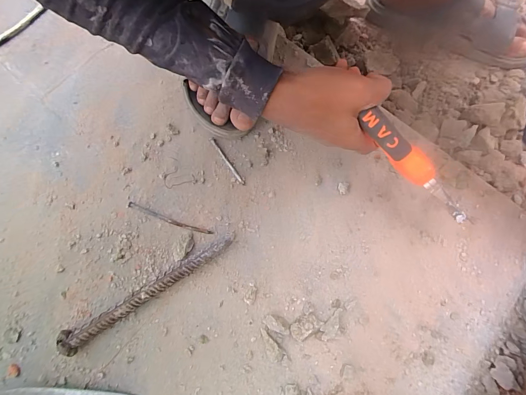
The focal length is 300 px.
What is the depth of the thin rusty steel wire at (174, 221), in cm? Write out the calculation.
Edge pixels: (128, 204), (211, 234)
Actual size ≈ 10.4 cm
Size in the image = √((211 - 128)² + (234 - 204)²) = 88 px
Distance = focal length · actual size / size in the image = 300 · 10.4 / 88 = 35.5 cm
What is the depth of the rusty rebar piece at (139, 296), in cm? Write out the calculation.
Edge pixels: (58, 350), (228, 234)
Actual size ≈ 21.9 cm
Size in the image = √((228 - 58)² + (350 - 234)²) = 206 px
Distance = focal length · actual size / size in the image = 300 · 21.9 / 206 = 31.9 cm
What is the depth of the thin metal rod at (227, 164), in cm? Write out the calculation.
Edge pixels: (211, 138), (244, 185)
Actual size ≈ 7.2 cm
Size in the image = √((244 - 211)² + (185 - 138)²) = 57 px
Distance = focal length · actual size / size in the image = 300 · 7.2 / 57 = 37.9 cm
